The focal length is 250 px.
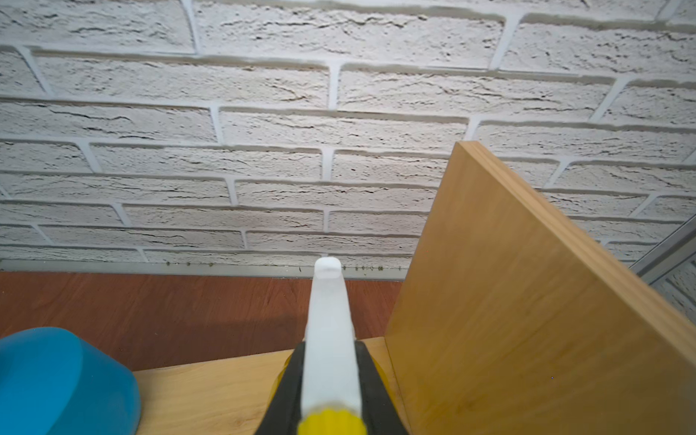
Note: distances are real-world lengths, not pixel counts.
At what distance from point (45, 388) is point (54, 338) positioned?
0.033m

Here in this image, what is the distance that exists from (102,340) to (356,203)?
1.307 ft

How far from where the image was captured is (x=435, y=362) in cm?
17.3

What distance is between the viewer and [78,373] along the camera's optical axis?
0.157m

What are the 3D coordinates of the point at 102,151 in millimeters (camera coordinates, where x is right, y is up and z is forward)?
(-313, 79, 298)

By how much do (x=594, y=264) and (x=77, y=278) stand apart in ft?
1.995

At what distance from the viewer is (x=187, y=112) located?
278 mm

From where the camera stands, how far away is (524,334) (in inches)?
4.10

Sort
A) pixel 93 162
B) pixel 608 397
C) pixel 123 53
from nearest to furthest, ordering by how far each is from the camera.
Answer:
pixel 608 397
pixel 123 53
pixel 93 162

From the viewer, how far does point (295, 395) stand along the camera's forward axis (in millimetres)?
68

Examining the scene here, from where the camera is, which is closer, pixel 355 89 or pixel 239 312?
pixel 355 89

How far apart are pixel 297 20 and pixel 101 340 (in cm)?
45.4

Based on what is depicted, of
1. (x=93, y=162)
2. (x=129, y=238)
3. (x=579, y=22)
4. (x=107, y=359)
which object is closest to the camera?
(x=107, y=359)

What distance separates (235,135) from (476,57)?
0.937ft

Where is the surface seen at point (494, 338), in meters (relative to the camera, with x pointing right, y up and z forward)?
(0.066, -0.051, 0.119)

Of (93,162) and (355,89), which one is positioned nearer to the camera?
(355,89)

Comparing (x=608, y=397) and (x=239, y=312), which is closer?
(x=608, y=397)

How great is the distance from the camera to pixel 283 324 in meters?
0.372

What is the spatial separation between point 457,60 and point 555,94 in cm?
13.2

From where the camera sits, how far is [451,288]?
5.85 inches

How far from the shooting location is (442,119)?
1.024ft

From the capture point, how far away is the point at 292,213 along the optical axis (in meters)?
0.385

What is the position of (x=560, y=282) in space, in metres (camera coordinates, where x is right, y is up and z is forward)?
(0.071, -0.020, 0.089)
